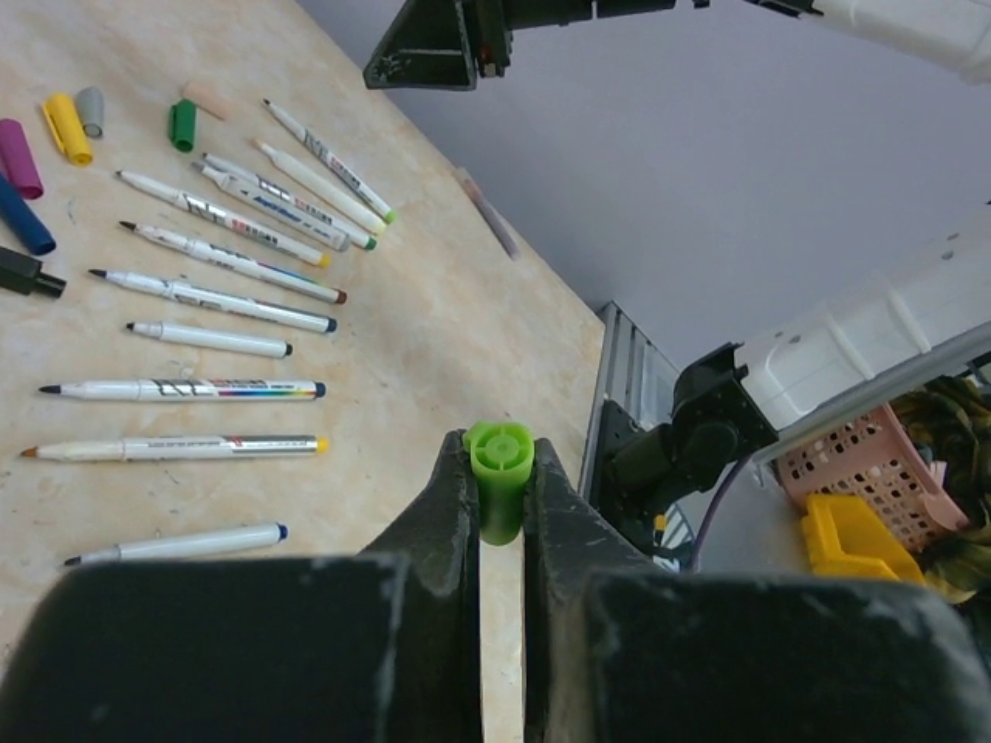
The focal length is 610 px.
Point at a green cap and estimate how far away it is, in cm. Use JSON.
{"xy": [183, 112], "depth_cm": 38.9}
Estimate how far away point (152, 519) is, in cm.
25.1
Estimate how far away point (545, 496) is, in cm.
10.2
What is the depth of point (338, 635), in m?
0.032
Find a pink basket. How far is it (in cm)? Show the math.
Position in the image: (864, 457)
Edge pixels: (827, 433), (907, 548)
Size in pixels = √((907 - 827)² + (548 - 433)²) = 140 px
True size ≈ 18.8 cm
Depth = focal length × true size / size in pixels = 610 × 18.8 / 140 = 81.9 cm
